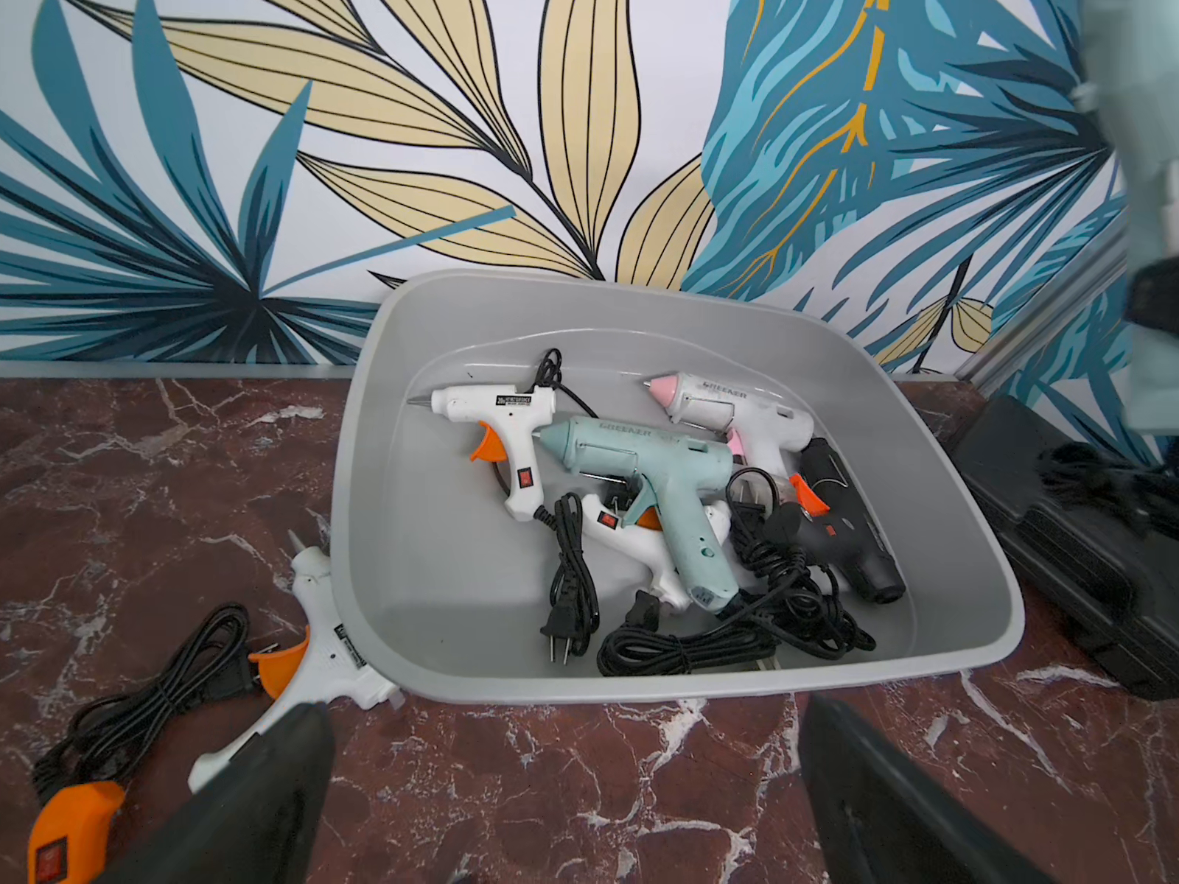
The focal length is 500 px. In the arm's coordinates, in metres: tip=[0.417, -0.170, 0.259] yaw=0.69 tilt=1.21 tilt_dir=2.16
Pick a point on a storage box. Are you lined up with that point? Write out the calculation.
Storage box: at (441, 578)
Spot straight below the gripper: (455, 844)
Error right in the image ≈ -0.030 m
Error up in the image ≈ 0.139 m
Image right, in the arm's axes = (cos(yaw), sin(yaw)) = (cos(0.69), sin(0.69)) = (0.771, 0.637)
Image up, in the arm's axes = (-sin(yaw), cos(yaw)) = (-0.637, 0.771)
Move = error right × image right + error up × image up = -0.030 × (0.771, 0.637) + 0.139 × (-0.637, 0.771) = (-0.112, 0.088) m
New position = tip + move = (0.417, -0.170) + (-0.112, 0.088) = (0.305, -0.082) m
Length of the move = √((-0.112)² + 0.088²) = 0.142 m
Lined up (within 0.02 m)? 0.142 ≥ 0.02, so no
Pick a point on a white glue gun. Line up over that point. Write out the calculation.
White glue gun: at (510, 412)
Spot straight below the gripper: (455, 844)
Error right in the image ≈ 0.002 m
Error up in the image ≈ 0.257 m
Image right, in the arm's axes = (cos(yaw), sin(yaw)) = (cos(0.69), sin(0.69)) = (0.771, 0.637)
Image up, in the arm's axes = (-sin(yaw), cos(yaw)) = (-0.637, 0.771)
Move = error right × image right + error up × image up = 0.002 × (0.771, 0.637) + 0.257 × (-0.637, 0.771) = (-0.162, 0.199) m
New position = tip + move = (0.417, -0.170) + (-0.162, 0.199) = (0.255, 0.029) m
Length of the move = √((-0.162)² + 0.199²) = 0.257 m
Lined up already (within 0.02 m)? 0.257 ≥ 0.02, so no
